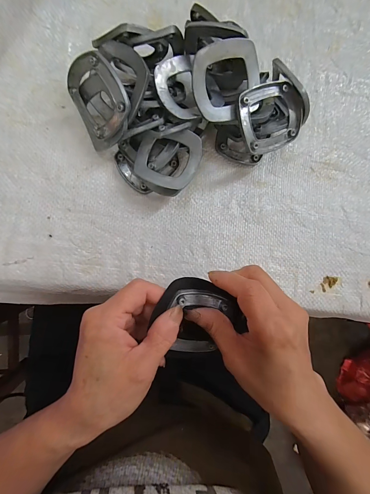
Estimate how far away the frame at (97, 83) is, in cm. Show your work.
Edges: (80, 55), (119, 140)
Actual size ≈ 8.6 cm
Size in pixels = √((119 - 80)² + (140 - 55)²) = 94 px
Focal length ≈ 250 px
Depth = focal length · actual size / size in pixels = 250 · 8.6 / 94 = 22.9 cm
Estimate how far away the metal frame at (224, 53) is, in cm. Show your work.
Edges: (225, 39), (225, 122)
Actual size ≈ 7.1 cm
Size in pixels = 122 - 39 = 83 px
Depth = focal length · actual size / size in pixels = 250 · 7.1 / 83 = 21.4 cm
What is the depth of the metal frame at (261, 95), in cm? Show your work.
Edges: (268, 82), (268, 153)
Actual size ≈ 6.5 cm
Size in pixels = 153 - 82 = 71 px
Depth = focal length · actual size / size in pixels = 250 · 6.5 / 71 = 22.9 cm
